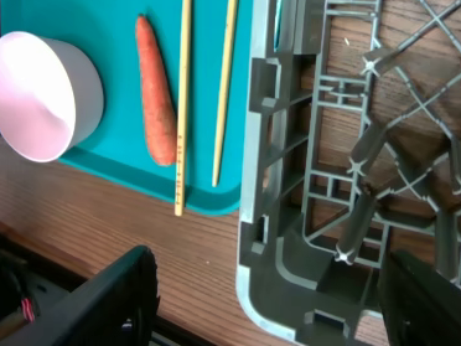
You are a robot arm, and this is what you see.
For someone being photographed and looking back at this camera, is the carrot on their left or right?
right
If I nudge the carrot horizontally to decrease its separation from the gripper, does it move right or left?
right
